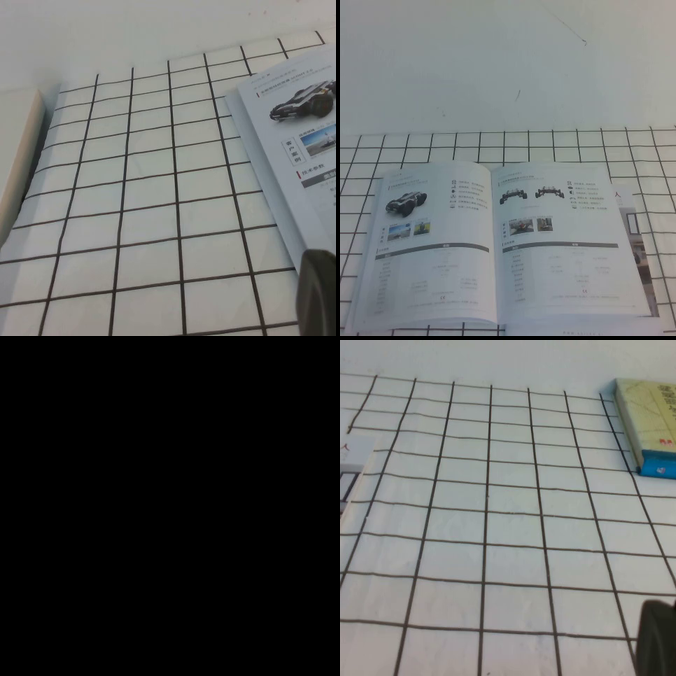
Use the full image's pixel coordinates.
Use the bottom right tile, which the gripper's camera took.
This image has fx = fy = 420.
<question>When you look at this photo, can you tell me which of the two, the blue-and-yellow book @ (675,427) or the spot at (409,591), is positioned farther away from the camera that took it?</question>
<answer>blue-and-yellow book @ (675,427)</answer>
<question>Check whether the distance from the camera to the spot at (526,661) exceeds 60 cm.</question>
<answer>No.</answer>
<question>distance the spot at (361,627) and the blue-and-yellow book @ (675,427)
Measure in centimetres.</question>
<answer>36.7</answer>
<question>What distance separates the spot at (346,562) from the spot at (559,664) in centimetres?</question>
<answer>16.2</answer>
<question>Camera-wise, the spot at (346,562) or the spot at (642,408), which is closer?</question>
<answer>spot at (346,562)</answer>
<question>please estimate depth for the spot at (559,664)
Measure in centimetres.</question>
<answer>26.7</answer>
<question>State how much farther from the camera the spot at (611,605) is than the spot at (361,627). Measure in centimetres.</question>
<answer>4.0</answer>
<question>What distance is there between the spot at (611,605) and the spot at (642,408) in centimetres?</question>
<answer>26.4</answer>
